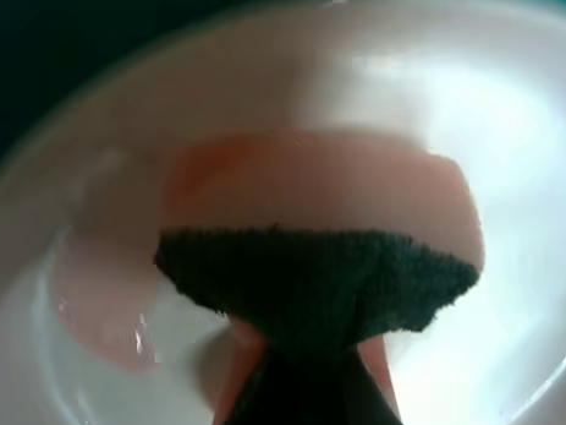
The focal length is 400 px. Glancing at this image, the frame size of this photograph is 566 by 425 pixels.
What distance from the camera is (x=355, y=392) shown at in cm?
6.4

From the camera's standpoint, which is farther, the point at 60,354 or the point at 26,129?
the point at 60,354

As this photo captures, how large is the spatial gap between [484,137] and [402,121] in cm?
2.1

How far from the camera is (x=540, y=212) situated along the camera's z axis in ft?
0.328

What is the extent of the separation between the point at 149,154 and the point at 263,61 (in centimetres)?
2.9

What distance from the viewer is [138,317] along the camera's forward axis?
9.9 centimetres

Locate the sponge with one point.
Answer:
[325,223]

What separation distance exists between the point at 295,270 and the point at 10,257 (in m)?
0.061

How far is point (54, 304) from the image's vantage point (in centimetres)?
9.3

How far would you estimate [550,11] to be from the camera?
0.079 m

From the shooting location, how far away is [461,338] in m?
0.117

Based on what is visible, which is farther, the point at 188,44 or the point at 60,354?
the point at 60,354

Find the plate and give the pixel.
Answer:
(533, 150)

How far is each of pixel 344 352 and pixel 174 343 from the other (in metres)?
0.049

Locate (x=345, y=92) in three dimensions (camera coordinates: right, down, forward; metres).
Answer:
(0.013, -0.025, 0.081)

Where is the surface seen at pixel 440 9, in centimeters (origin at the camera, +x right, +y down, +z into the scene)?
(3.1, -4.0, 7.6)

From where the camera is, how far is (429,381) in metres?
0.124

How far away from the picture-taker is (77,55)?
0.245 ft
